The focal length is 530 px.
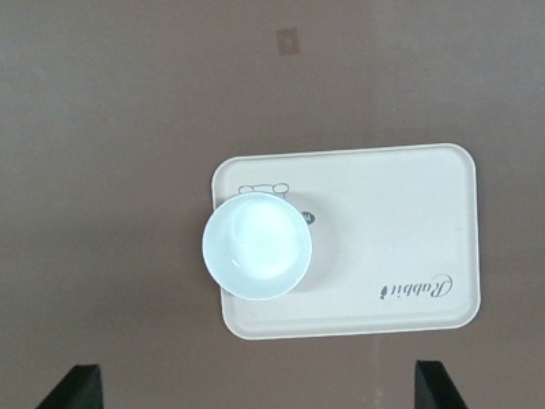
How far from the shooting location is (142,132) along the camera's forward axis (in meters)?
0.627

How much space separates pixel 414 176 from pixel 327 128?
0.116 meters

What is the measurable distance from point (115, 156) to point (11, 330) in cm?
25.6

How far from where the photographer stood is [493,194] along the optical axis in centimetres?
60.8

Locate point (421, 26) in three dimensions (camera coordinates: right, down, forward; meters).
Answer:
(0.171, -0.203, 0.585)

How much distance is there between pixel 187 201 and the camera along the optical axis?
0.635 m

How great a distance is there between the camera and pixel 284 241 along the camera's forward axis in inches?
24.14

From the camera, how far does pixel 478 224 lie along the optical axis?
2.016 feet

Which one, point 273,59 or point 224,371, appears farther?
point 224,371

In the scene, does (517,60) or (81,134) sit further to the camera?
(81,134)

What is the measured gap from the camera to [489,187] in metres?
0.607

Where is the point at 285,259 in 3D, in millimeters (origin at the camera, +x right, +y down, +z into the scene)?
(16, 63, 613)

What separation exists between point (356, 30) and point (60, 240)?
17.01 inches

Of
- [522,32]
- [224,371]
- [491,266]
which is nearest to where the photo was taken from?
[522,32]

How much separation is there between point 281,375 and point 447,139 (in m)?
0.347

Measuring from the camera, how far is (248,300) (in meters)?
0.646

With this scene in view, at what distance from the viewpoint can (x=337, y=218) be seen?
62.4 centimetres

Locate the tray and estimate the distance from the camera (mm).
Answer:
[399,250], 624 mm
